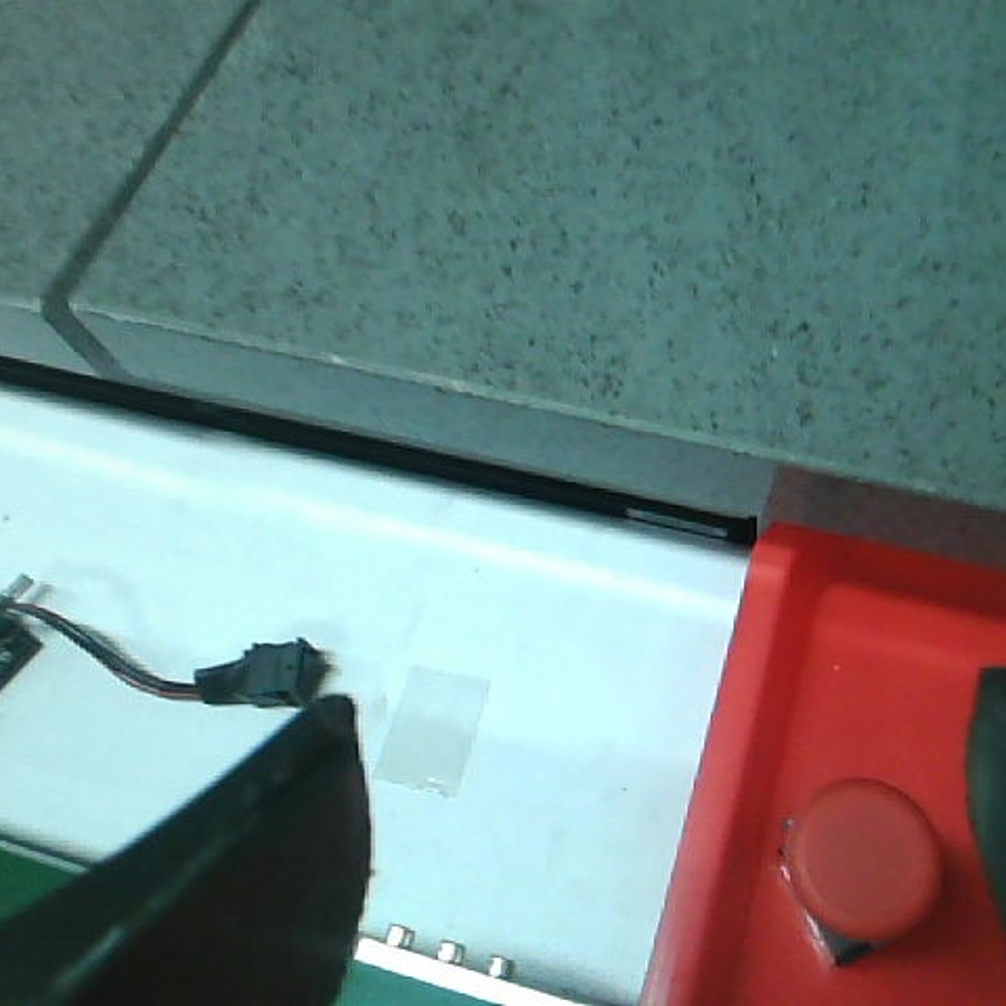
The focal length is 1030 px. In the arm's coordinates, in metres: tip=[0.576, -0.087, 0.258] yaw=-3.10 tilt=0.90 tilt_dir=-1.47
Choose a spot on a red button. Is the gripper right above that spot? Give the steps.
Red button: at (862, 847)
Spot straight below the gripper: (732, 972)
Error right in the picture ≈ 0.034 m
Error up in the picture ≈ 0.021 m
Picture right, in the arm's axes = (cos(yaw), sin(yaw)) = (cos(-3.10), sin(-3.10)) = (-0.999, -0.042)
Picture up, in the arm's axes = (-sin(yaw), cos(yaw)) = (0.042, -0.999)
Move = error right · picture right + error up · picture up = 0.034 · (-0.999, -0.042) + 0.021 · (0.042, -0.999) = (-0.033, -0.022) m
New position = tip + move = (0.576, -0.087) + (-0.033, -0.022) = (0.543, -0.109) m
Distance to move = √((-0.033)² + (-0.022)²) = 0.040 m
Lined up (within 0.02 m)? 0.040 ≥ 0.02, so no
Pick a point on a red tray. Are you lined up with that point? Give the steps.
Red tray: at (862, 644)
Spot straight below the gripper: (732, 972)
Error right in the picture ≈ 0.049 m
Error up in the picture ≈ 0.103 m
Picture right, in the arm's axes = (cos(yaw), sin(yaw)) = (cos(-3.10), sin(-3.10)) = (-0.999, -0.042)
Picture up, in the arm's axes = (-sin(yaw), cos(yaw)) = (0.042, -0.999)
Move = error right · picture right + error up · picture up = 0.049 · (-0.999, -0.042) + 0.103 · (0.042, -0.999) = (-0.045, -0.105) m
New position = tip + move = (0.576, -0.087) + (-0.045, -0.105) = (0.531, -0.192) m
Distance to move = √((-0.045)² + (-0.105)²) = 0.114 m
Lined up (within 0.02 m)? 0.114 ≥ 0.02, so no
